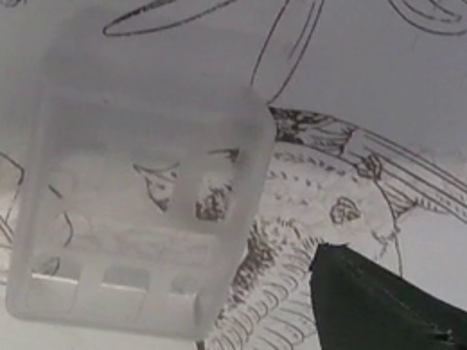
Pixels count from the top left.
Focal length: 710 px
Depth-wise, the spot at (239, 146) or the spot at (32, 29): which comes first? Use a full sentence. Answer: Of the spot at (239, 146) and the spot at (32, 29), the lower depth value goes to the spot at (32, 29).
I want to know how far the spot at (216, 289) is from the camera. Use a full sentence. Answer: From where the picture was taken, the spot at (216, 289) is about 0.186 metres away.
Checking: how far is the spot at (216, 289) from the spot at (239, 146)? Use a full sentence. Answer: From the spot at (216, 289) to the spot at (239, 146) it is 0.041 metres.
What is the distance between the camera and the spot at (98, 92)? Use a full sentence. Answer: From where the picture was taken, the spot at (98, 92) is about 0.154 metres away.
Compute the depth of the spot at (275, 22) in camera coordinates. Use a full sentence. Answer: The estimated depth of the spot at (275, 22) from the camera is 0.156 metres.
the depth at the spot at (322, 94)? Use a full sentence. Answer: The estimated depth of the spot at (322, 94) from the camera is 0.166 metres.
